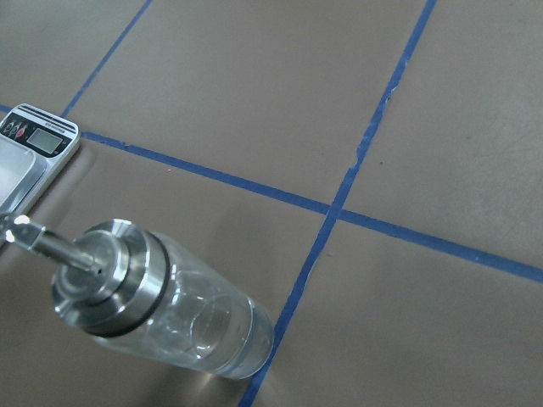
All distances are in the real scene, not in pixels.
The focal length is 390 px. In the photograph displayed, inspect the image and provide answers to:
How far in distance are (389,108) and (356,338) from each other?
212mm

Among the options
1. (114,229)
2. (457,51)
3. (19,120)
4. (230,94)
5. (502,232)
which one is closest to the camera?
(114,229)

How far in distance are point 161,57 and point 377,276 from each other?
0.39m

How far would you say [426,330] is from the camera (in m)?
0.28

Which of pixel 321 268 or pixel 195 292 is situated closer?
pixel 195 292

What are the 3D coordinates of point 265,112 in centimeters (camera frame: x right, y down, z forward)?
(-0.8, -9.5, 41.3)

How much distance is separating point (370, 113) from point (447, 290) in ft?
0.58

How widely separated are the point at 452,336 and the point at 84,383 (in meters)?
0.30

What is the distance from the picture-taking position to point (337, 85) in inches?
15.81

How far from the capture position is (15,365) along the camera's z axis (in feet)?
1.17

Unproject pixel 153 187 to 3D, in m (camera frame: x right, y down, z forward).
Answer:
(-0.123, -0.015, 0.408)

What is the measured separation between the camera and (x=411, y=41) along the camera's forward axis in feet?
1.31

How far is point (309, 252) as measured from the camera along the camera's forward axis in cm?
32.7

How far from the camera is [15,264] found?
41.5 cm

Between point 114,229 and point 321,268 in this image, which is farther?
point 321,268

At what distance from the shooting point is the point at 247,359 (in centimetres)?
26.6

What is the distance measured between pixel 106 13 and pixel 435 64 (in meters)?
0.49

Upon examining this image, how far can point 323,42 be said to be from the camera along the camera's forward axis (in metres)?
0.43

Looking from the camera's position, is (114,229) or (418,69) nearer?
(114,229)

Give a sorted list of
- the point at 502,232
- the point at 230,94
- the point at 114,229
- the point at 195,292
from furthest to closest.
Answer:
the point at 230,94
the point at 502,232
the point at 195,292
the point at 114,229

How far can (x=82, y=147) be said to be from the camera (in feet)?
1.54

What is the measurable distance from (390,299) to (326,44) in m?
0.28

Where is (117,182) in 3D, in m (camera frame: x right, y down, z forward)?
(-0.169, -0.021, 0.427)
